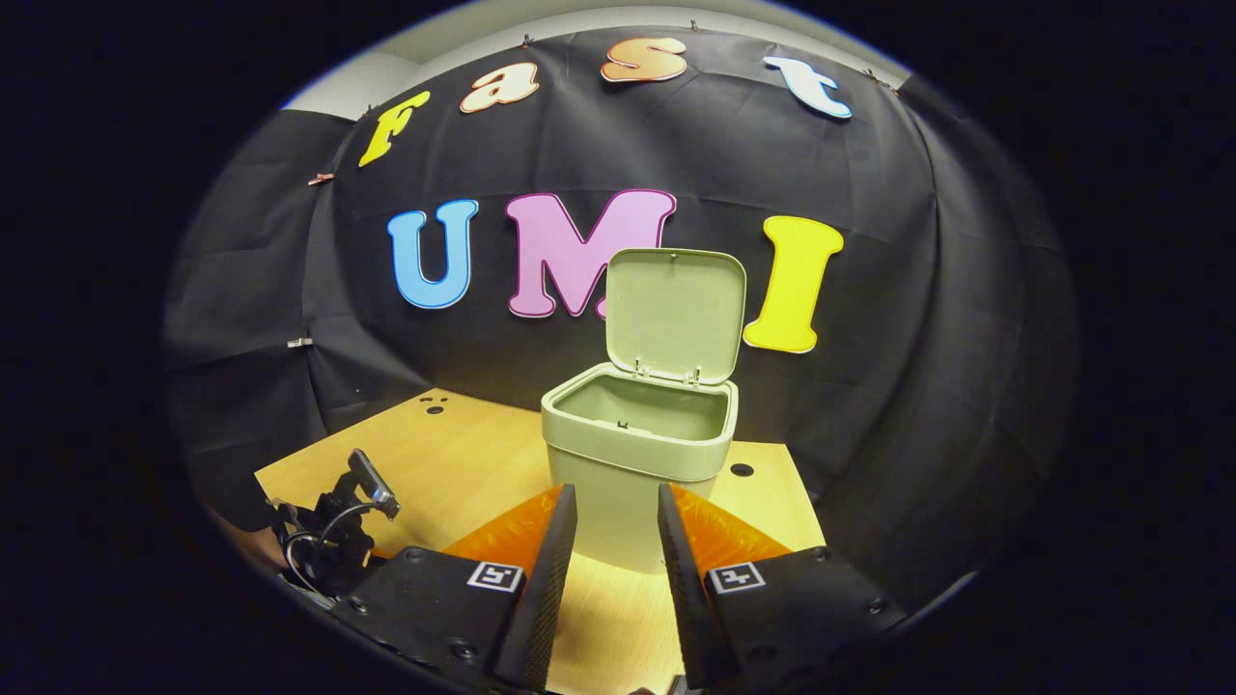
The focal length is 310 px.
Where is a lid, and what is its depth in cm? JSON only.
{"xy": [676, 288], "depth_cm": 39.4}
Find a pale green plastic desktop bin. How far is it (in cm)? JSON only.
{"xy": [606, 430], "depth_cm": 27.3}
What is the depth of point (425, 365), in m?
0.815
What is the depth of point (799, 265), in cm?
47.4
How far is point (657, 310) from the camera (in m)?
0.417
